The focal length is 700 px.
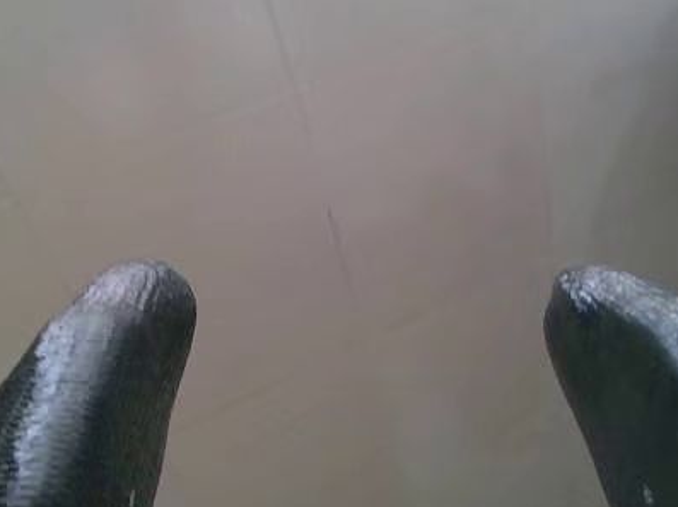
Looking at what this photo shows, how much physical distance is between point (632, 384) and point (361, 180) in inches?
18.01

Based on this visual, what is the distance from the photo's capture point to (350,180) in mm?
527

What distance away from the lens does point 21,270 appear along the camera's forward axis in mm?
462

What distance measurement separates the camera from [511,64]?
20.90 inches

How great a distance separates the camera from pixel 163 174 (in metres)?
0.467

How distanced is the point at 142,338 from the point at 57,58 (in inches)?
14.74

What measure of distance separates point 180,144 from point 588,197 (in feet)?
1.245

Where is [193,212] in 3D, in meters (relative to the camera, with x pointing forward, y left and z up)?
(0.489, 0.102, 0.029)

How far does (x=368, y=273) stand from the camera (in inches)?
22.95

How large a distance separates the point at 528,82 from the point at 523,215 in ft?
0.414

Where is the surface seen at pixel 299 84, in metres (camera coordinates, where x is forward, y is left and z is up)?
(0.470, 0.027, 0.114)

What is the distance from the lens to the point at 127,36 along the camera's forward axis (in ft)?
1.350

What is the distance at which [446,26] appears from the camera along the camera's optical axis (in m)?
0.491

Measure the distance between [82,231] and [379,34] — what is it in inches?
9.45

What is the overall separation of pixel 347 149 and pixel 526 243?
0.218 metres

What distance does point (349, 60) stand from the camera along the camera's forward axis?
0.476 meters

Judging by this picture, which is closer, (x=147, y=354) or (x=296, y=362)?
(x=147, y=354)

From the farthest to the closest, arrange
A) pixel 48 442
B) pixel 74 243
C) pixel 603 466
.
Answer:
pixel 74 243
pixel 603 466
pixel 48 442

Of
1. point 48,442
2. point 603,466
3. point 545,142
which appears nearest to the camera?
point 48,442

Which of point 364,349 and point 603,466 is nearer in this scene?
point 603,466

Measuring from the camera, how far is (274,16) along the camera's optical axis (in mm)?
439

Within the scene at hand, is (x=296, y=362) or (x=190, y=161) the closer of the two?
(x=190, y=161)

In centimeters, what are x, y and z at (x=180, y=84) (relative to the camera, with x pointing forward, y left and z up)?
(43.9, 10.1, 10.7)
